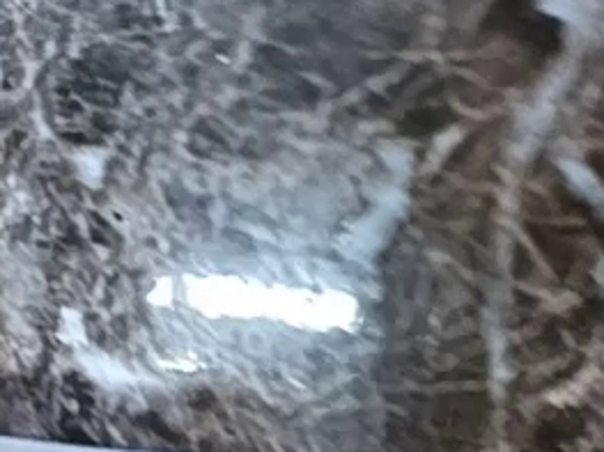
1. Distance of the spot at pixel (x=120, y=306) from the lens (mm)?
104 millimeters
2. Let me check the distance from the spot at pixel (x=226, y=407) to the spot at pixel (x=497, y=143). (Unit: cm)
5.1 centimeters
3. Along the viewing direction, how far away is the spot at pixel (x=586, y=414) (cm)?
8.9 centimeters
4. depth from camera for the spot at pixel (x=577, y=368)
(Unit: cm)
8.7 centimeters
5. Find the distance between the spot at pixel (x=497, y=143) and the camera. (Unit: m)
0.082 meters
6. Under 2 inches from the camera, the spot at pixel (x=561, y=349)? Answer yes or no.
no
